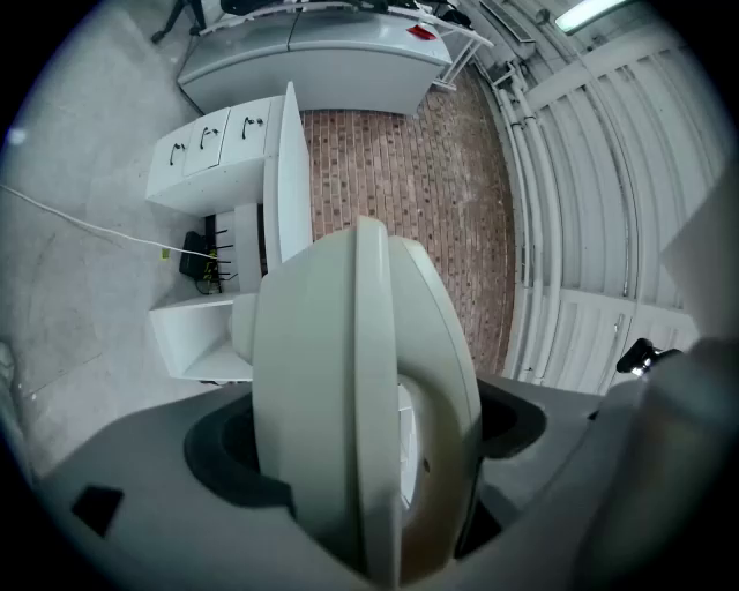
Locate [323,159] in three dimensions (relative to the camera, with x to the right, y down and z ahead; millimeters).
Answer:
(-314, -872, 970)

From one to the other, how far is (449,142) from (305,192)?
122.1 cm

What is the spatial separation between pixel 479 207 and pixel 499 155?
0.70 m

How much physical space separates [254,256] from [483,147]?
203.9 cm

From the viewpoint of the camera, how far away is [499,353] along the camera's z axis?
1537 mm

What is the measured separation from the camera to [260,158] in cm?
46.7

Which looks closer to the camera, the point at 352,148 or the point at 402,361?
the point at 402,361

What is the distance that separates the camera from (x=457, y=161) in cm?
112.7

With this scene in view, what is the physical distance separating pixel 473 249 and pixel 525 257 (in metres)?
0.57

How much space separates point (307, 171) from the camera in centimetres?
92.6

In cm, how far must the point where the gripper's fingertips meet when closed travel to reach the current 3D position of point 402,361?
5.1

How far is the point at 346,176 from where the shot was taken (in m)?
1.02

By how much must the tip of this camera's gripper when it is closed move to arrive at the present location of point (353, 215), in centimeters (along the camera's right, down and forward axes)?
(-12.2, -55.0, 96.3)

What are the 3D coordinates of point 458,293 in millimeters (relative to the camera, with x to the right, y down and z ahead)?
(697, 16, 1307)

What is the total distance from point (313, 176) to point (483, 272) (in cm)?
148.4

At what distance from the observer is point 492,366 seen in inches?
60.97

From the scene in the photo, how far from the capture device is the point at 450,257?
1.24 metres

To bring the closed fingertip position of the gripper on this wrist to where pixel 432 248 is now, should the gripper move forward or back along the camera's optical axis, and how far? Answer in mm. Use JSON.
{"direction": "forward", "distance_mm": 1095}

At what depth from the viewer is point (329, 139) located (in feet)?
3.11

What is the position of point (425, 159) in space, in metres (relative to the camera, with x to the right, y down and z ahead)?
(0.401, -0.982, 1.086)

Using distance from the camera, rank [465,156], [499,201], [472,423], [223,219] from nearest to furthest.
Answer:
[472,423] < [223,219] < [465,156] < [499,201]

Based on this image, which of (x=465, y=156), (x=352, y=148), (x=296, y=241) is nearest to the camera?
(x=296, y=241)

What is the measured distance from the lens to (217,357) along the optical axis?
2.343ft

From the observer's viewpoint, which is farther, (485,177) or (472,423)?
(485,177)

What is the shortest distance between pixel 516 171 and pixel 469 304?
4.465 ft

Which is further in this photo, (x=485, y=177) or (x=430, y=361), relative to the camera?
(x=485, y=177)

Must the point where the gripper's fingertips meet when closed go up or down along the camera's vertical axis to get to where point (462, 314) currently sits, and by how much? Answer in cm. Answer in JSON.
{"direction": "down", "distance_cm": 13.6}
